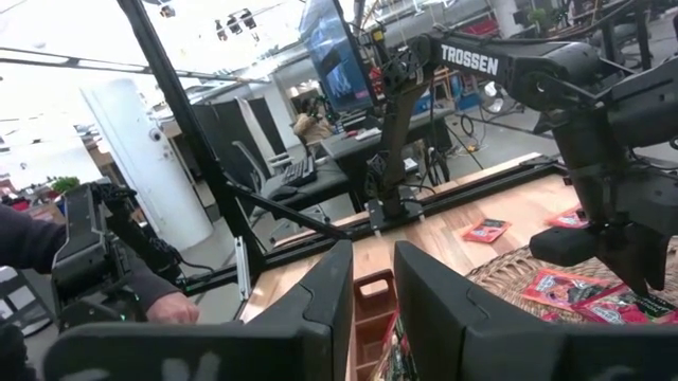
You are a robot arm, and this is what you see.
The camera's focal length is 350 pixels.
Determine if the end effector, advanced 40cm along its pointing direction, would still be short of the red sachet at (558, 289). Return a boolean.
Answer:
false
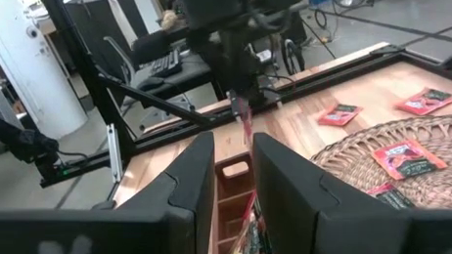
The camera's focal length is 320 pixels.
Determine if the end effector, advanced 60cm along its pointing direction, would still be short of the red sachet at (404, 158). Return a boolean.
Answer:
false
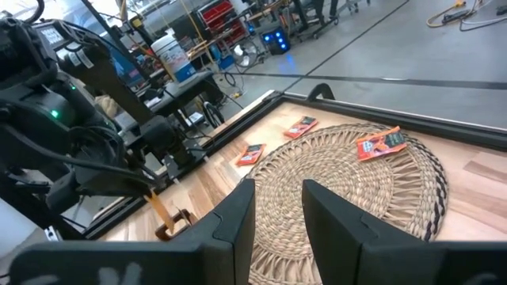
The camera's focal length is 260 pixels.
Determine if the end effector, advanced 60cm along its pointing direction, would still be short of the black frame rail. Return a boolean.
Answer:
false
